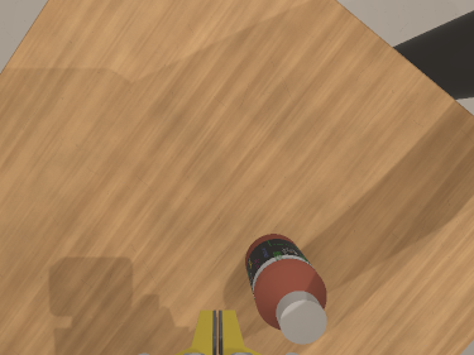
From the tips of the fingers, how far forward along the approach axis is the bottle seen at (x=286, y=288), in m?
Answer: Looks like 0.099 m.
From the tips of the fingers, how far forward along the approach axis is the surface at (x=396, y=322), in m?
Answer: Looks like 0.192 m.
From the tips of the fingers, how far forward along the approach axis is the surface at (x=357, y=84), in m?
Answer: Looks like 0.189 m.
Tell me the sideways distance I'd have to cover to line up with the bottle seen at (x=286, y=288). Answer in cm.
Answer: It's 4.7 cm to the right.
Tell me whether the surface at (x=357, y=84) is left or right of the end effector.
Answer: Right for the surface at (x=357, y=84).
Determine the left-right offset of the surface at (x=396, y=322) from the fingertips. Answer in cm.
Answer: That's 17.4 cm to the right.
